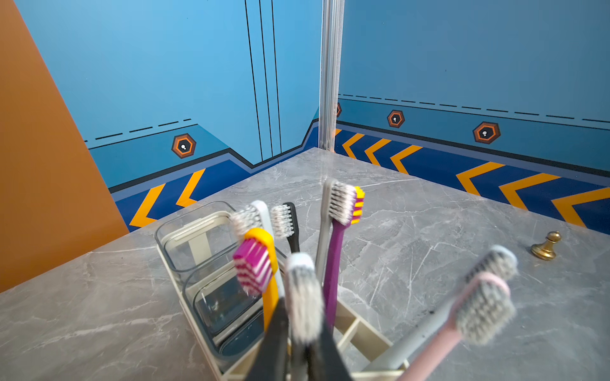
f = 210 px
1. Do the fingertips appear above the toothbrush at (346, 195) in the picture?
No.
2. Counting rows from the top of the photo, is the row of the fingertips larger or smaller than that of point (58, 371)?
Smaller.
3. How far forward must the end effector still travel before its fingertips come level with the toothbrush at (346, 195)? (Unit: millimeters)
35 mm.
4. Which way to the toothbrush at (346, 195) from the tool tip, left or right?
Right.
